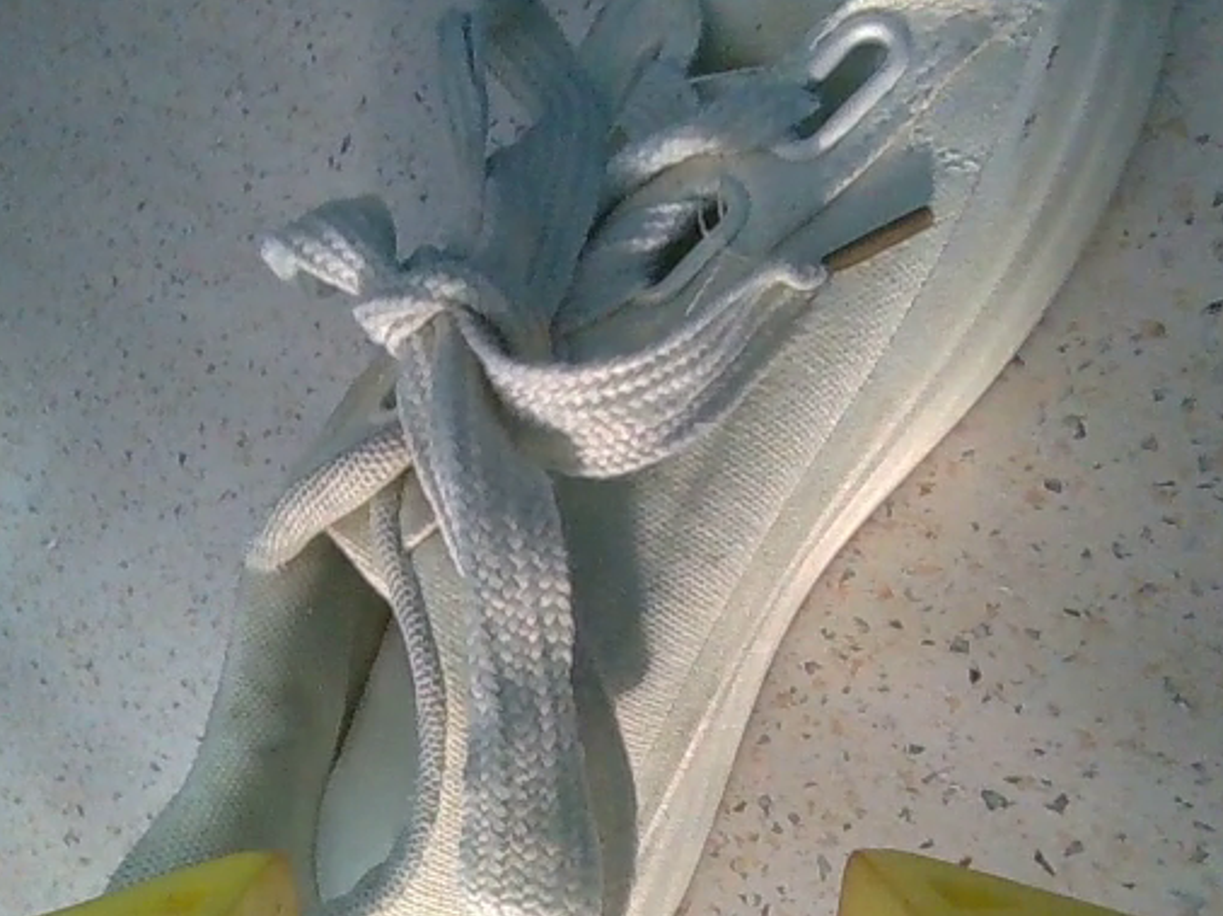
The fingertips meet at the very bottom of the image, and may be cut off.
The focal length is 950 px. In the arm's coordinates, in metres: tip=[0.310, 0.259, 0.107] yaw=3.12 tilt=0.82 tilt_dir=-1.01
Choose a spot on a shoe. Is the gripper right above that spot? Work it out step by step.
Shoe: pixel (781, 213)
Spot straight below the gripper: (832, 821)
Error right in the image ≈ 0.015 m (measured in the arm's xy plane; from this camera angle, the point appears left of the landing spot)
Error up in the image ≈ 0.087 m
Image right, in the arm's axes = (cos(yaw), sin(yaw)) = (cos(3.12), sin(3.12)) = (-1.000, 0.022)
Image up, in the arm's axes = (-sin(yaw), cos(yaw)) = (-0.022, -1.000)
Move = error right × image right + error up × image up = 0.015 × (-1.000, 0.022) + 0.087 × (-0.022, -1.000) = (-0.017, -0.087) m
New position = tip + move = (0.310, 0.259) + (-0.017, -0.087) = (0.293, 0.172) m
Distance to move = √((-0.017)² + (-0.087)²) = 0.089 m
Lined up (within 0.02 m)? 0.089 ≥ 0.02, so no
